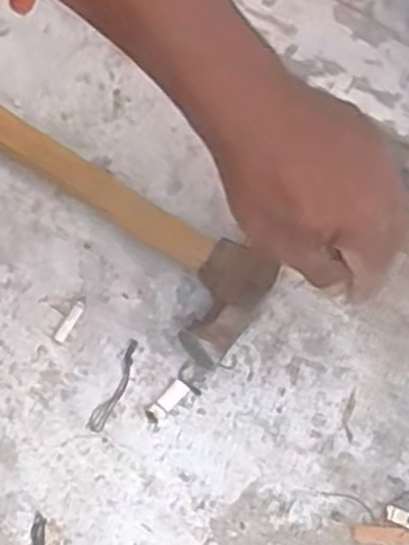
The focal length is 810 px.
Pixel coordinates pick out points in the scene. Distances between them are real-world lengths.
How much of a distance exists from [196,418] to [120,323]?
0.264 feet

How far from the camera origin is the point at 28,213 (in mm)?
556

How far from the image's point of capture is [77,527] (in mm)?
478

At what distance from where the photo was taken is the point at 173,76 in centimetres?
37.5

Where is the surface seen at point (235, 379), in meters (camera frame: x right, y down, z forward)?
(0.020, 0.070, 0.520)

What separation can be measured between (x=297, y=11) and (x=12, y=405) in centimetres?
31.4

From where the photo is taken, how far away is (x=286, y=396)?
1.696 feet

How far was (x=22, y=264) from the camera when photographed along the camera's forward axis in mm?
541

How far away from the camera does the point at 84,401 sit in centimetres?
50.8

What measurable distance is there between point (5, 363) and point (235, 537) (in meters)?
0.185

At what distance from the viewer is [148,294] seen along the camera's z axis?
53.7 cm

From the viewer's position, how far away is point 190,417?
1.664 ft

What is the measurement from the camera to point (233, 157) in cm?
38.5

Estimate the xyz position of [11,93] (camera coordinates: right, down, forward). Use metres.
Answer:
(-0.136, -0.123, 0.585)

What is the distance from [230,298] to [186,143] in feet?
0.416

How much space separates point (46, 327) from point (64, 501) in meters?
0.114

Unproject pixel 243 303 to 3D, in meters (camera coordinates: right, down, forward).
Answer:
(0.024, 0.021, 0.511)
